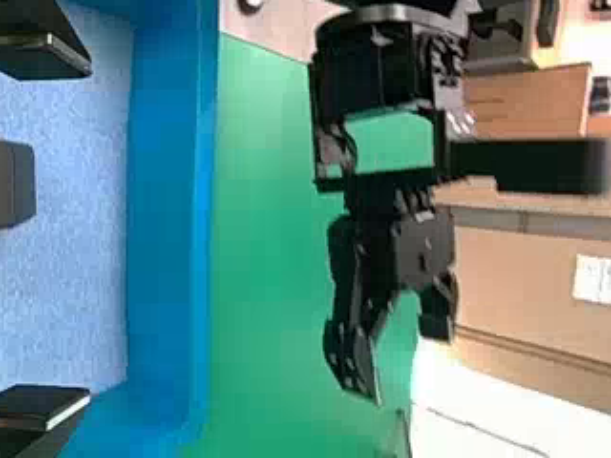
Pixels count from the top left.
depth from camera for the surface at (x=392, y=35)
Estimated at 25.1 cm.
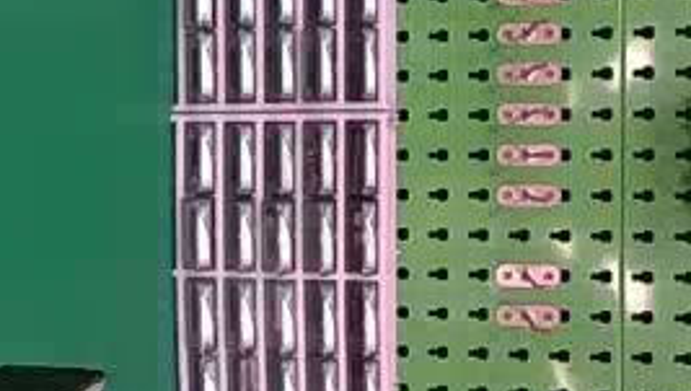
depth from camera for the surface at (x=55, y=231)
Estimated at 41.9 cm.
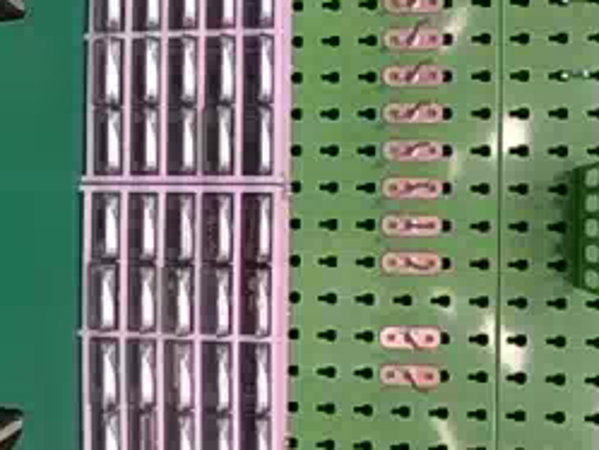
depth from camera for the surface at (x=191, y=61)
Estimated at 55.6 cm.
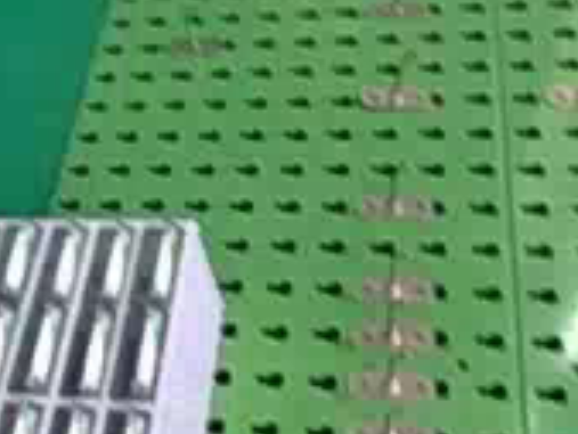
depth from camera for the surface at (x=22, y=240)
Estimated at 60.3 cm.
